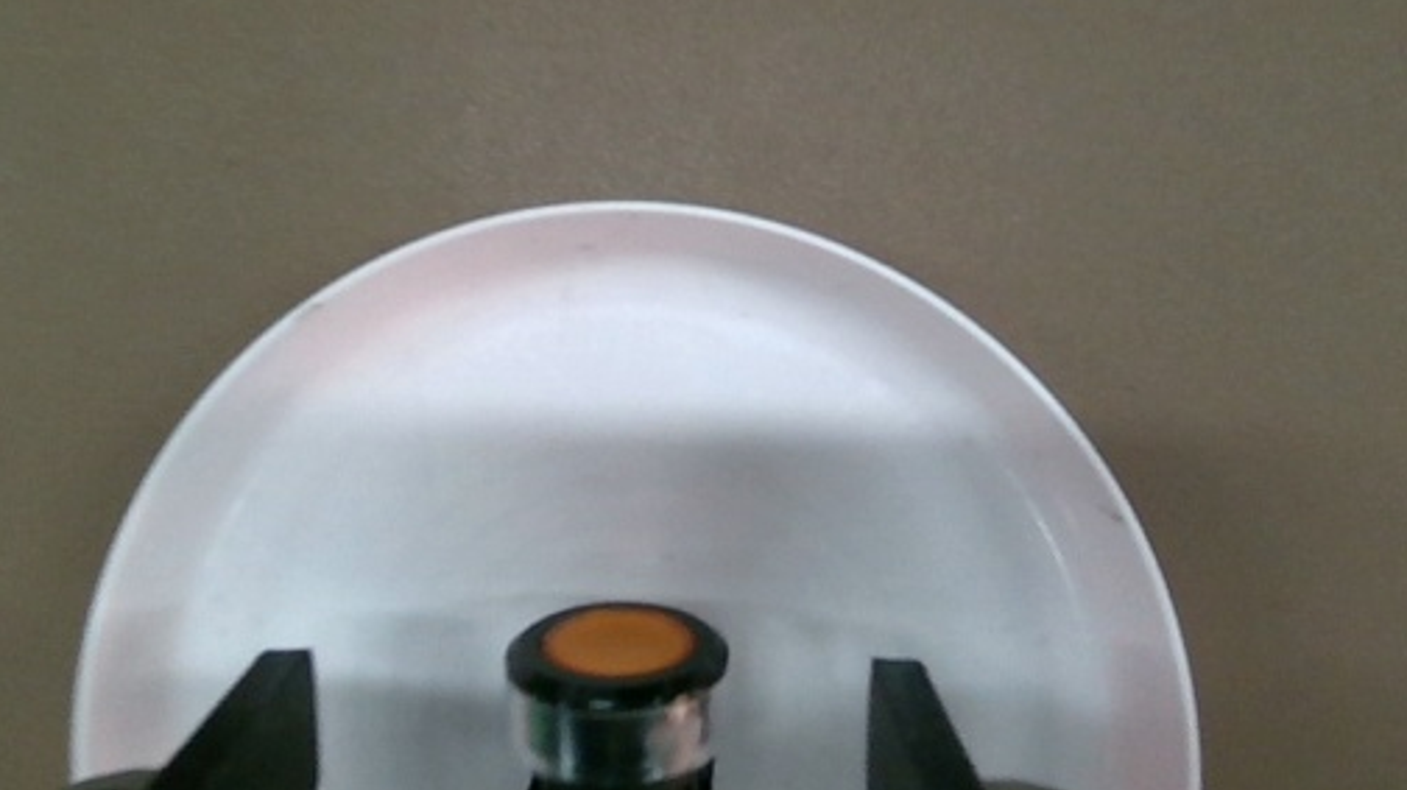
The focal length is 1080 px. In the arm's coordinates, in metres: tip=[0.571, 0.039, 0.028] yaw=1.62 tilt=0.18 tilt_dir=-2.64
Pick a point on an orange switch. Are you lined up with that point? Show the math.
Orange switch: at (615, 702)
Going straight down, the gripper lands at: (600, 696)
Error right in the image ≈ 0.003 m
Error up in the image ≈ 0.001 m
Image right, in the arm's axes = (cos(yaw), sin(yaw)) = (cos(1.62), sin(1.62)) = (-0.049, 0.999)
Image up, in the arm's axes = (-sin(yaw), cos(yaw)) = (-0.999, -0.049)
Move = error right × image right + error up × image up = 0.003 × (-0.049, 0.999) + 0.001 × (-0.999, -0.049) = (-0.001, 0.003) m
Target = tip + move = (0.571, 0.039) + (-0.001, 0.003) = (0.570, 0.042) m
Length of the move = √((-0.001)² + 0.003²) = 0.003 m
Lined up (within 0.02 m)? 0.003 < 0.02, so yes
